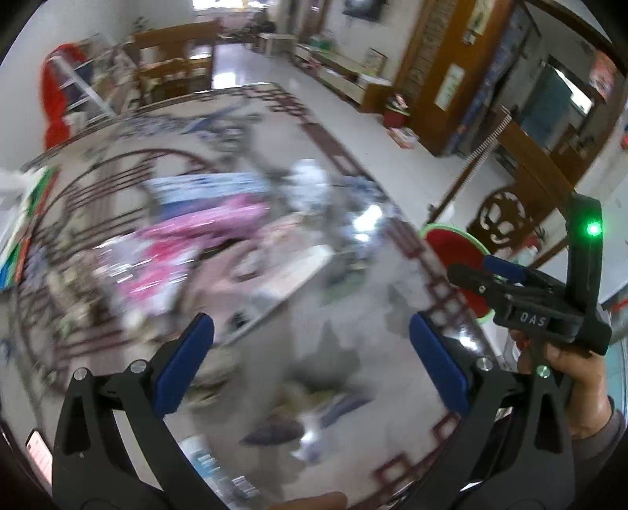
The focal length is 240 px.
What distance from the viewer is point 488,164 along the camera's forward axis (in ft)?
8.121

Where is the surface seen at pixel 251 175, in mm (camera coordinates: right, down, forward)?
(-74, -85, 277)

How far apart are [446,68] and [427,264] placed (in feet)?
7.605

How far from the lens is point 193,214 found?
7.52 inches

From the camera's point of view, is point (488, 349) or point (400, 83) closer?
point (488, 349)

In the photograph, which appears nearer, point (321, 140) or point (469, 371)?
point (469, 371)

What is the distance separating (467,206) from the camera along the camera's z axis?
5.716ft

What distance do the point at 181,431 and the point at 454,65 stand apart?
2.626 meters

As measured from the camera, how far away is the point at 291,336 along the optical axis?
235 millimetres

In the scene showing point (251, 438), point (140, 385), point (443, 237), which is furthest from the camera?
point (443, 237)

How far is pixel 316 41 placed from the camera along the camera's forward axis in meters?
2.604

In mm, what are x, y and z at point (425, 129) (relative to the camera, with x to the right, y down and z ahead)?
(1141, -1175, 2040)

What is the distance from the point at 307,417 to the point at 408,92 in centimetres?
272.4

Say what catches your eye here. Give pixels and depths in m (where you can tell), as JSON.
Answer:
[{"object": "wooden bench", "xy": [176, 66], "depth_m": 0.728}, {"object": "bin", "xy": [459, 255], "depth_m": 0.530}, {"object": "carved wooden chair", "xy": [522, 188]}, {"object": "red bag", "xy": [55, 102]}, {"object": "pink wrapper", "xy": [188, 251], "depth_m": 0.178}, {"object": "patterned table", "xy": [353, 353], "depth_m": 0.236}]

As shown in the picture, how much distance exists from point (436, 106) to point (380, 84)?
25.27 inches

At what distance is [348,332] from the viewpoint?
0.248 metres

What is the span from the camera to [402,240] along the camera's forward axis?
33.4cm

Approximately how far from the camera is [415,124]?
210.7 cm
